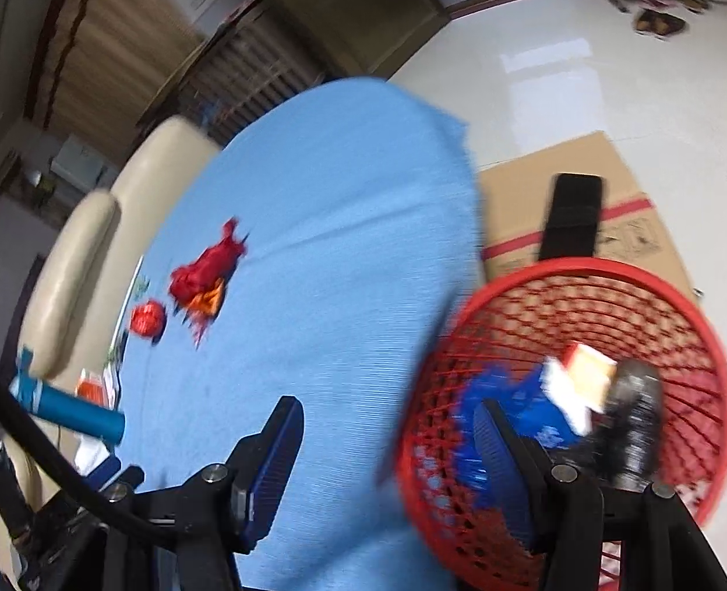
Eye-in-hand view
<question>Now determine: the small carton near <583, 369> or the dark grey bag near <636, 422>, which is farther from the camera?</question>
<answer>the small carton</answer>
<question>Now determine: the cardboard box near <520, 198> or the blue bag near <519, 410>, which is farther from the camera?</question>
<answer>the cardboard box</answer>
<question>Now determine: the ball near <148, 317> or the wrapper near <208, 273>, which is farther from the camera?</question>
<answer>the ball</answer>
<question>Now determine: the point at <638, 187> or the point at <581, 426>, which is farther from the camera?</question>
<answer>the point at <638, 187></answer>
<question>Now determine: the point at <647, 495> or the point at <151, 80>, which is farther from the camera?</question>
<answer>the point at <151, 80></answer>
